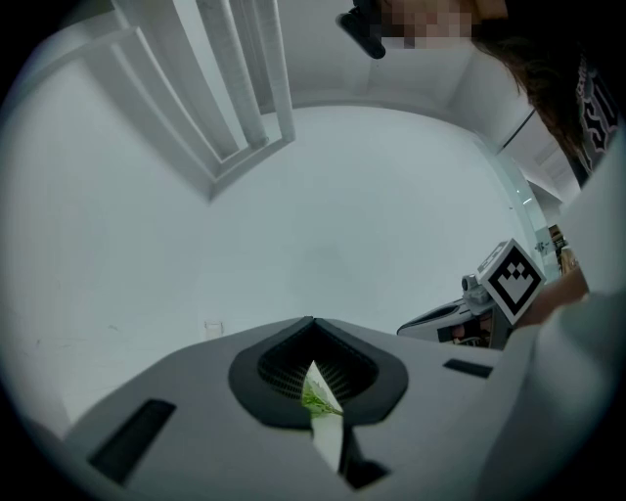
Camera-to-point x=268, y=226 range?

67.8 cm

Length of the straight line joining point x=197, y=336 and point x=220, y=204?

70.4 cm

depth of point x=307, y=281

59.3 cm

